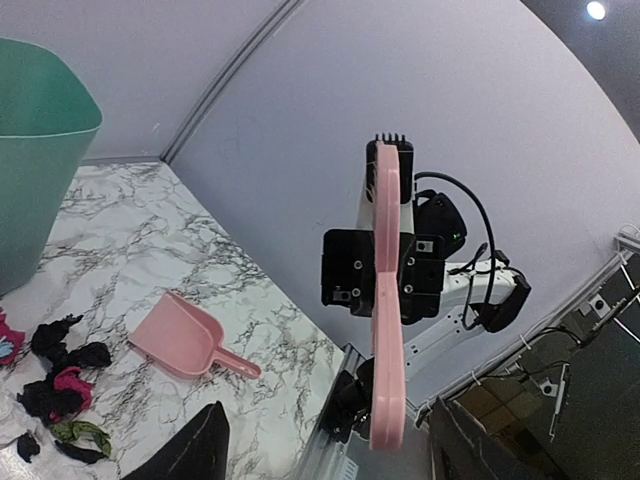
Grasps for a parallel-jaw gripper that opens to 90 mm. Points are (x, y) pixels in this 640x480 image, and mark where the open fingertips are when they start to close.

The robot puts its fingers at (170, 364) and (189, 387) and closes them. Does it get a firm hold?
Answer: No

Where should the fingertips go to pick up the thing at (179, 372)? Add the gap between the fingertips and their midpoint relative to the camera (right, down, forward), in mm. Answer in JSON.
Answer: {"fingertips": [[161, 380], [185, 365]], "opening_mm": 53, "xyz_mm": [-223, 185, 435]}

